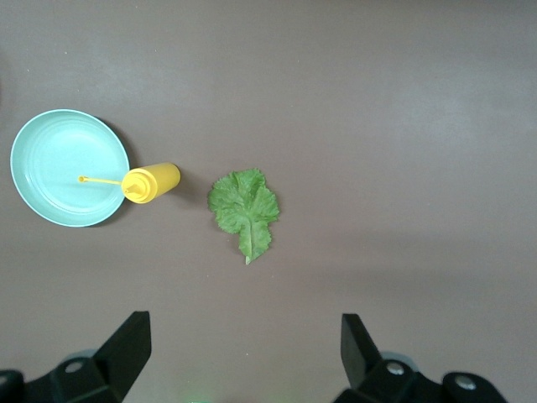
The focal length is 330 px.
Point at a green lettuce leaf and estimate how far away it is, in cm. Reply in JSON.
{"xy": [243, 205], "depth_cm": 57.3}
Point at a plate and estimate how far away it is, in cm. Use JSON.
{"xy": [64, 144], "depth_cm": 55.6}
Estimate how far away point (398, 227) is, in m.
0.60
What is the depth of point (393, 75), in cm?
54.8
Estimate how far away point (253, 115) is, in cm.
55.7
